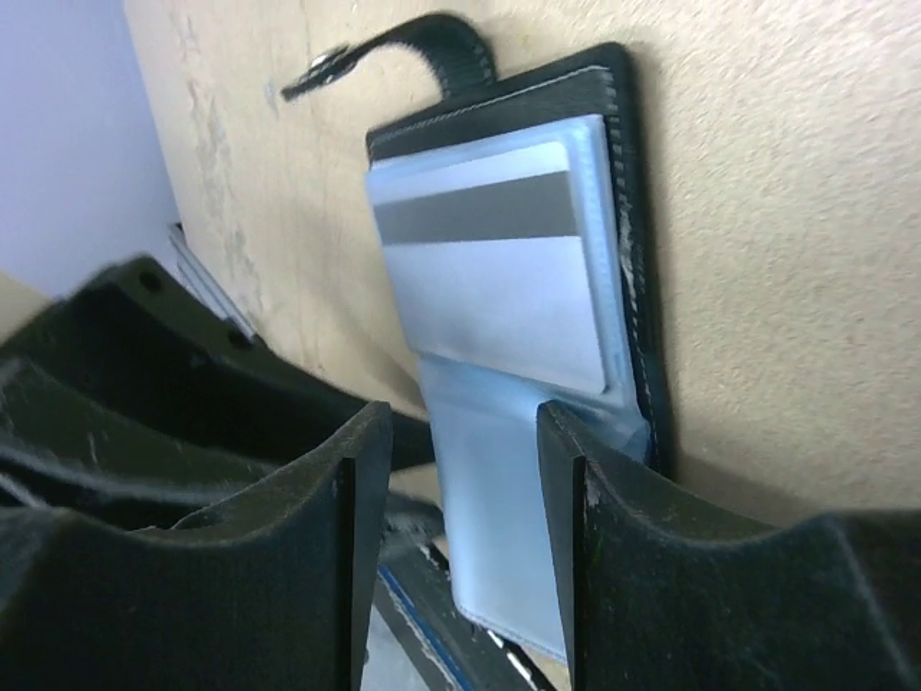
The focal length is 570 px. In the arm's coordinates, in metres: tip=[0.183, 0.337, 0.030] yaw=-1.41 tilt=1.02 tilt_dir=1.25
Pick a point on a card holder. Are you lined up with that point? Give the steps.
Card holder: at (525, 308)
Spot straight below the gripper: (507, 396)
Error right in the picture ≈ 0.009 m
Error up in the picture ≈ 0.030 m
Picture right, in the arm's axes = (cos(yaw), sin(yaw)) = (cos(-1.41), sin(-1.41)) = (0.160, -0.987)
Picture up, in the arm's axes = (-sin(yaw), cos(yaw)) = (0.987, 0.160)
Move = error right · picture right + error up · picture up = 0.009 · (0.160, -0.987) + 0.030 · (0.987, 0.160) = (0.031, -0.004) m
Goal = tip + move = (0.183, 0.337) + (0.031, -0.004) = (0.214, 0.333) m
Length of the move = √(0.031² + (-0.004)²) = 0.031 m
Lined up (within 0.02 m)? 0.031 ≥ 0.02, so no
